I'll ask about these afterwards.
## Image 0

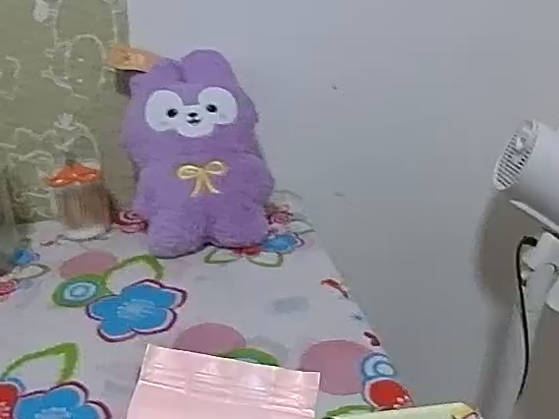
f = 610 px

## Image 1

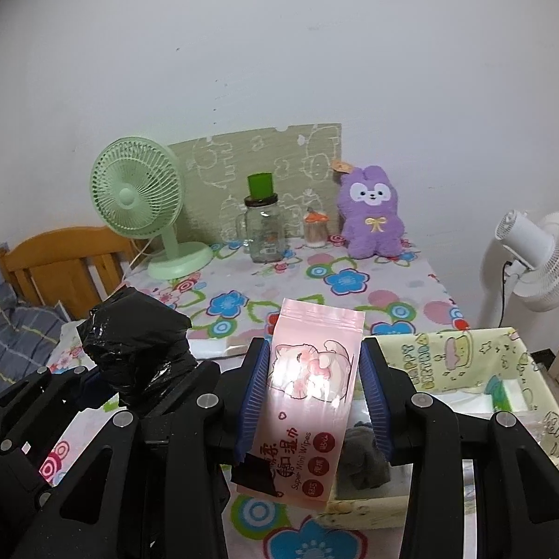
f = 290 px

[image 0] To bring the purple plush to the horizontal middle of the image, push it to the right.
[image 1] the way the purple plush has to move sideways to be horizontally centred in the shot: left.
